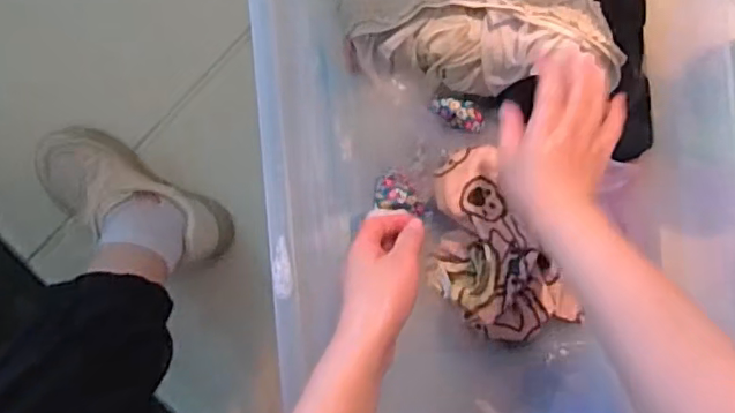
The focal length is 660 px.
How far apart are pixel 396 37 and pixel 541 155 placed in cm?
19.2

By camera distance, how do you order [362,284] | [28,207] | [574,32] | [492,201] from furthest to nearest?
[28,207], [492,201], [574,32], [362,284]

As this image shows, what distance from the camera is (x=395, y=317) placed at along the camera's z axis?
1.550 ft

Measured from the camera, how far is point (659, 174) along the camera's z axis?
60.0 cm

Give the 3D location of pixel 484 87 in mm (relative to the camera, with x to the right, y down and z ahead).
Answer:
(112, -114, 613)

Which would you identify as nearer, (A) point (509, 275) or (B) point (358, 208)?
(A) point (509, 275)

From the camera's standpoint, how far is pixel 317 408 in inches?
16.86

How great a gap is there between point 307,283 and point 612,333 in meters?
0.22

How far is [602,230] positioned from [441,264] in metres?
0.22

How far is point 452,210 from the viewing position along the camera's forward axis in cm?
62.3

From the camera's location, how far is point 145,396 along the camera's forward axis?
0.58 meters

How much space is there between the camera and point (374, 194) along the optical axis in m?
0.67

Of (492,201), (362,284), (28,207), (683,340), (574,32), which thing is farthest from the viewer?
(28,207)

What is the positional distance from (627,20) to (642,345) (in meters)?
0.33

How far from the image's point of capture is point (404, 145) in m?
0.66

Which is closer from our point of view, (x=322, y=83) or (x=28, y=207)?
(x=322, y=83)

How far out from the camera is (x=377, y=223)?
54.1 centimetres

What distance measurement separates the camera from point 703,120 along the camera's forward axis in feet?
1.58

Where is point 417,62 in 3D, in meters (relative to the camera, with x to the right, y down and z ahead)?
(0.049, -0.137, 0.620)

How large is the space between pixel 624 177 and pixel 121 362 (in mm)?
463

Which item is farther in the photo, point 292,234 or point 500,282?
point 500,282

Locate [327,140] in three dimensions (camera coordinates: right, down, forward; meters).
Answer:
(-0.032, -0.059, 0.585)

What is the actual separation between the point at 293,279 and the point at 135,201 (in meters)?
0.32
